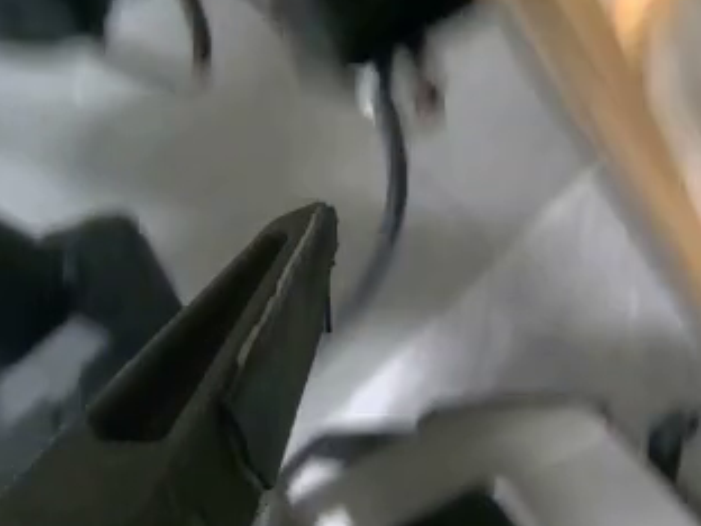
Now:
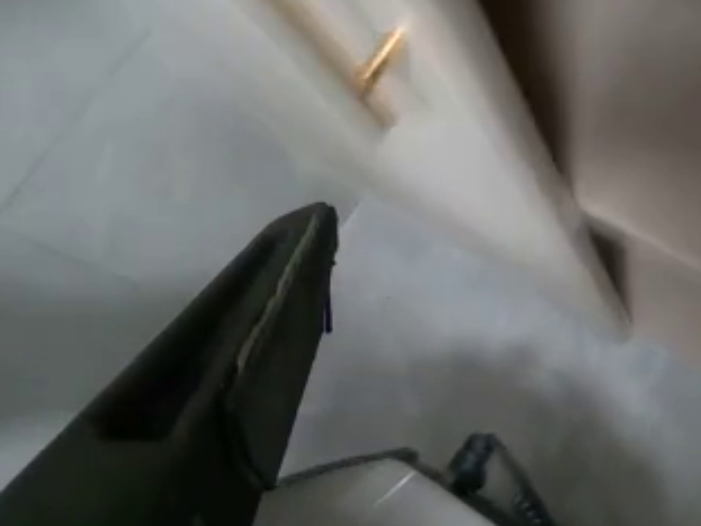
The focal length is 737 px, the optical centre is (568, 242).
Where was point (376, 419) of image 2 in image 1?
[641, 321]
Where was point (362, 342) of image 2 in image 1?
[643, 243]
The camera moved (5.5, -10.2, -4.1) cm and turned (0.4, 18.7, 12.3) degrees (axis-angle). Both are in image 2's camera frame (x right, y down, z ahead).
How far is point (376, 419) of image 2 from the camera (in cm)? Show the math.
Match in image 1: (641, 321)
Lens distortion: small
Corrected for the turn = (641, 321) rotated by (-0.4, -18.7, -12.3) degrees = (415, 336)
Parallax in y = 336 - 419 = -83 px
Pixels from centre = 336 - 242 = 94 px
Depth = (focal length · move down - pixels from centre · move ahead) / parallax = (737 · (-10.2) - 94 · (-4.1)) / (-83) = (-7517.4 - (-385.4)) / (-83) = -7132 / (-83) = 85.9 cm
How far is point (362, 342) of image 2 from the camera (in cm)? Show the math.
Match in image 1: (643, 243)
Lens distortion: small
Corrected for the turn = (643, 243) rotated by (-0.4, -18.7, -12.3) degrees = (400, 258)
Parallax in y = 258 - 342 = -84 px
Pixels from centre = 258 - 242 = 16 px
Depth = (focal length · move down - pixels from centre · move ahead) / parallax = (737 · (-10.2) - 16 · (-4.1)) / (-84) = (-7517.4 - (-65.6)) / (-84) = -7451.8 / (-84) = 88.7 cm
